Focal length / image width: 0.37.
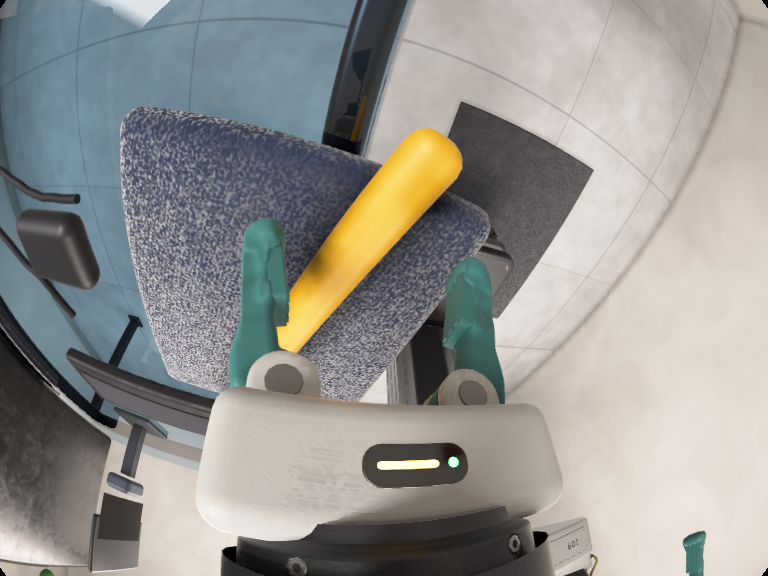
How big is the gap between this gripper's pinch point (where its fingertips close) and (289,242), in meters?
0.049

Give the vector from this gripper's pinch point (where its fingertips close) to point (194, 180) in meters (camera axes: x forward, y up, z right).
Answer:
(-0.010, 0.039, -0.087)

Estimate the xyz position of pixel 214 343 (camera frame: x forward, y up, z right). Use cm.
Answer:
(20.0, -4.5, -13.6)

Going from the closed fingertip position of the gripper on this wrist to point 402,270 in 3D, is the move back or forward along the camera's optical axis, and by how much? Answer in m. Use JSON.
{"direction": "forward", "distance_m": 0.037}

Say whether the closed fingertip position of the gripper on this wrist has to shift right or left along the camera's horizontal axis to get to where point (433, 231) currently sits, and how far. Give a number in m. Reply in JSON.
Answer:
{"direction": "right", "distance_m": 0.031}

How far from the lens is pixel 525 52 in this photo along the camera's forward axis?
0.571 meters

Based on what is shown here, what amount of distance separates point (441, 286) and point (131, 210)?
0.193m

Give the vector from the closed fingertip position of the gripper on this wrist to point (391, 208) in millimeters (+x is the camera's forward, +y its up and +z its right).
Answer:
(-13, 17, 8)

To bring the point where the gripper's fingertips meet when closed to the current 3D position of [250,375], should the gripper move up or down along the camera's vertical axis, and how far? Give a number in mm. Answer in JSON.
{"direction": "down", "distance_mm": 34}

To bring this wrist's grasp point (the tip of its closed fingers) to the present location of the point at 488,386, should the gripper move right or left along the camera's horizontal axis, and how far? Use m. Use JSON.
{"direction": "right", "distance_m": 0.036}

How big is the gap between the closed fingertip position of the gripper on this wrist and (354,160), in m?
0.046

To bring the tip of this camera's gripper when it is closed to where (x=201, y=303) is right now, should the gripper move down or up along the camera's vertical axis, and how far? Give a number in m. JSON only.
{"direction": "down", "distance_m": 0.024}

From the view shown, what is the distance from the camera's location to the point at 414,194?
0.345 feet

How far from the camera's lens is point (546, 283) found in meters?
1.229

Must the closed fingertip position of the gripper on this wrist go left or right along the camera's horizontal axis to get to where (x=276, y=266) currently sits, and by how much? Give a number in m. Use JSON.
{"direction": "left", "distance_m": 0.030}

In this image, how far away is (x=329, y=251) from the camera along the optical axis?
0.126 m

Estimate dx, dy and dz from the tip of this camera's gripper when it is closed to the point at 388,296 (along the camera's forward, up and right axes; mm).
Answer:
(51, -19, 8)

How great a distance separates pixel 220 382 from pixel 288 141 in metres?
0.241

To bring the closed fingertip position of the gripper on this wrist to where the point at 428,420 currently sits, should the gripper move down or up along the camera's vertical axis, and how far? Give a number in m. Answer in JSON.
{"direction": "down", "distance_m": 0.038}
